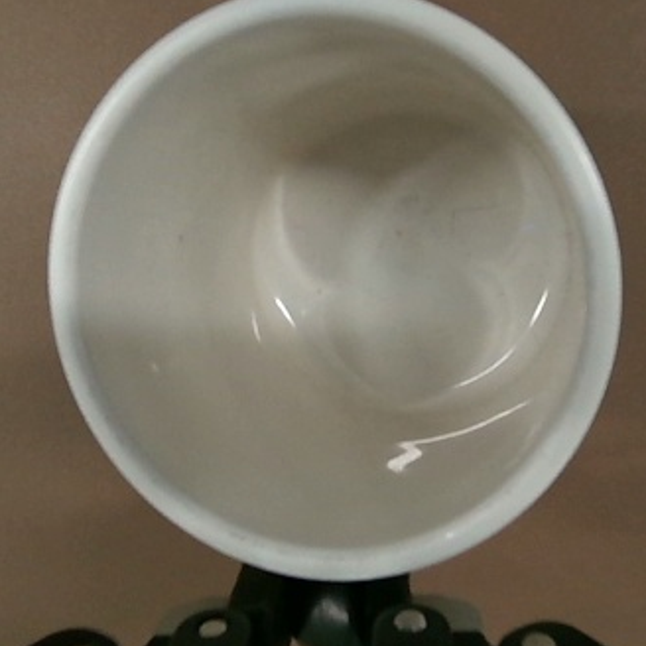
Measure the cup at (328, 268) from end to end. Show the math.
True size ~ 9.1 cm
Endpoints: (201, 14), (468, 548)
Size in pixels = sqrt((468 - 201)**2 + (548 - 14)**2) = 597 px
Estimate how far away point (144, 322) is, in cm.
14.4
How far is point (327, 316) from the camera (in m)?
0.202
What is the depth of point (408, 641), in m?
0.112
